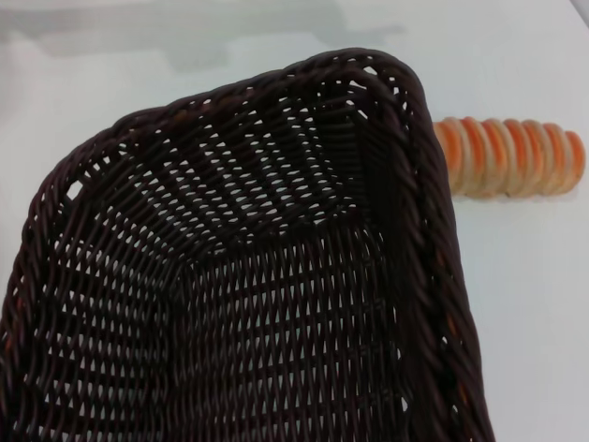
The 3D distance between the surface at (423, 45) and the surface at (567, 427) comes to 34 centimeters.
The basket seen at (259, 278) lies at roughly 36 centimeters from the camera.
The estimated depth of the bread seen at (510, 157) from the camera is 43 centimeters.
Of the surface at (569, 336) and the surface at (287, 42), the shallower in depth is the surface at (569, 336).
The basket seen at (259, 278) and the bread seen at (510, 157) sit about 21 centimeters from each other.
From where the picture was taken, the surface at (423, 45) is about 52 centimeters away.
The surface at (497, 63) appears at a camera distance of 52 centimeters.
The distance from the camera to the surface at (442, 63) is 51 centimeters.
